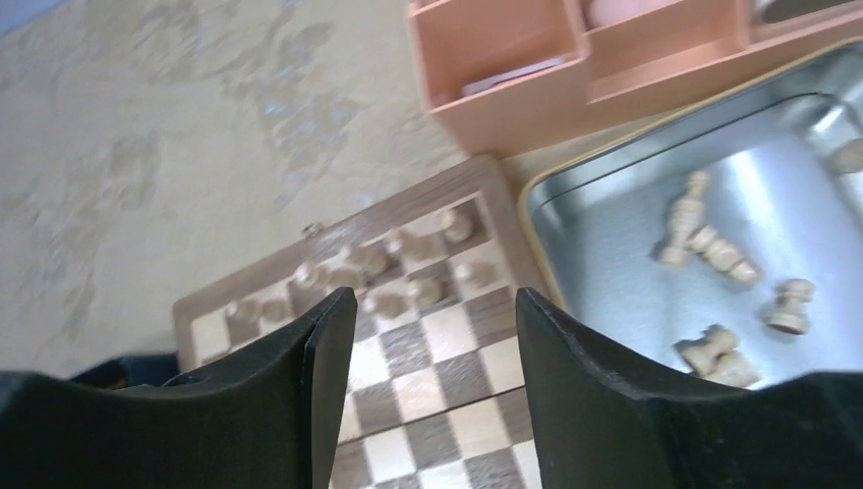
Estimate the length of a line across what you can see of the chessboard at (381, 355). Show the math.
Real size ≈ 14.7 cm
Edge pixels: (322, 230), (413, 423)
Size in the image = √((413 − 322)² + (423 − 230)²) = 213 px
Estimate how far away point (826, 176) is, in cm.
23.6
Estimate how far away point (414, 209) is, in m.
0.296
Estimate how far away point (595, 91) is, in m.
0.279
